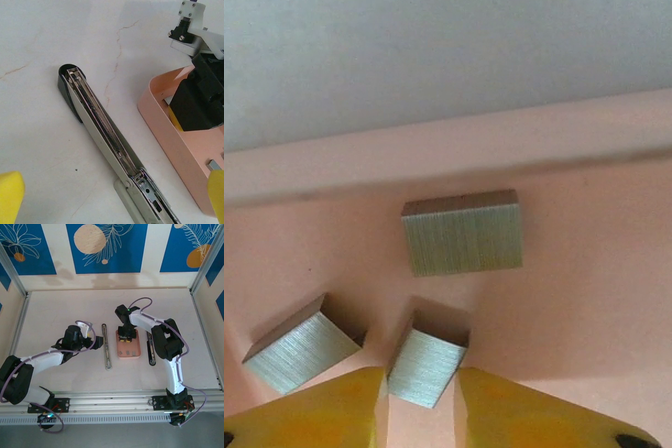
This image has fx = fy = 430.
1. Gripper-to-pink tray at (639, 299) alignment offset, please. Give it in inches. Use signs: + is right and up.
+1.6, +1.0
